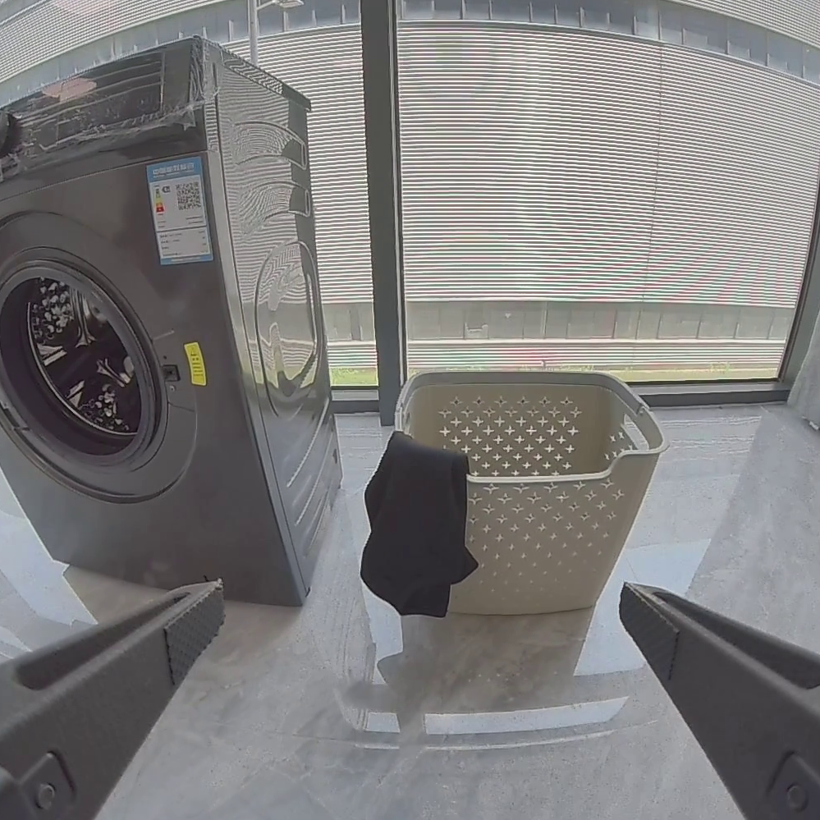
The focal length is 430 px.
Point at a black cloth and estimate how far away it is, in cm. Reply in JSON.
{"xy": [418, 494], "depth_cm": 52.4}
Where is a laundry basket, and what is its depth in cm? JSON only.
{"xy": [565, 451], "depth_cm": 78.6}
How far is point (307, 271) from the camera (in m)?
0.728
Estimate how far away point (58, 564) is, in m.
0.720
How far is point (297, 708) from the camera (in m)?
0.522
